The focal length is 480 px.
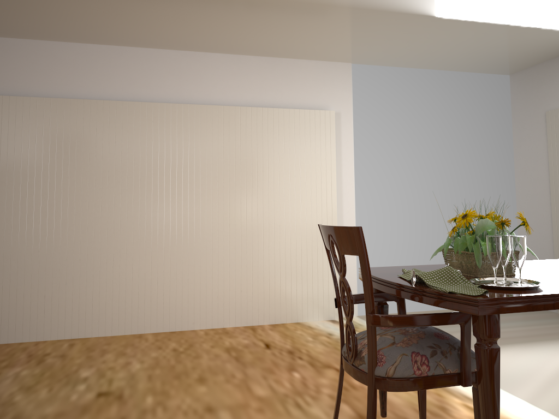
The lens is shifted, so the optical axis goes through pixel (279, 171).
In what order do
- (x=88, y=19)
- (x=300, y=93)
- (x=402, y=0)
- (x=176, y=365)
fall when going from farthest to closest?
(x=300, y=93) → (x=88, y=19) → (x=402, y=0) → (x=176, y=365)

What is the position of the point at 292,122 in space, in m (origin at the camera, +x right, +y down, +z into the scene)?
(0.12, -0.45, 4.48)

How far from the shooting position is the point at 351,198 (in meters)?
4.65

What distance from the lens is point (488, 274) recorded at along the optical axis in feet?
5.40

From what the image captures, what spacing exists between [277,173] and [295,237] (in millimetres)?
600

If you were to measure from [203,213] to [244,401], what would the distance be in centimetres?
193

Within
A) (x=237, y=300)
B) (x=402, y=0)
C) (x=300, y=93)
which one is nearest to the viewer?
(x=402, y=0)

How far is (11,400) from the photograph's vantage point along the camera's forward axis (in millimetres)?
2591

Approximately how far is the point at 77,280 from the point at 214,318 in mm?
1169

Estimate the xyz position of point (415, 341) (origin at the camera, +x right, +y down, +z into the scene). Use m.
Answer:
(0.41, 0.52, 1.46)

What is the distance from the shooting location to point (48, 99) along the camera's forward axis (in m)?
3.96

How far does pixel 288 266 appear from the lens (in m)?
4.36

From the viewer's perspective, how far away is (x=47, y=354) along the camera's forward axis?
135 inches

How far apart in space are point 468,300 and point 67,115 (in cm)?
362

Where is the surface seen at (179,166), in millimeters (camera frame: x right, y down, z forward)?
(-868, -37, 4184)

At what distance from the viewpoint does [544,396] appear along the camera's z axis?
256cm

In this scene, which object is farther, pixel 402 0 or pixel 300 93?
pixel 300 93

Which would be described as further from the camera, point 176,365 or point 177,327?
point 177,327

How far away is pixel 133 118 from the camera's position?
4120 millimetres

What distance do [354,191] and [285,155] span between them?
78cm

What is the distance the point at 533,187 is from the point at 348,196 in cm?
195

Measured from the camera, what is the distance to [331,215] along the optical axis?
14.8 feet

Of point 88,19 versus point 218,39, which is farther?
point 218,39
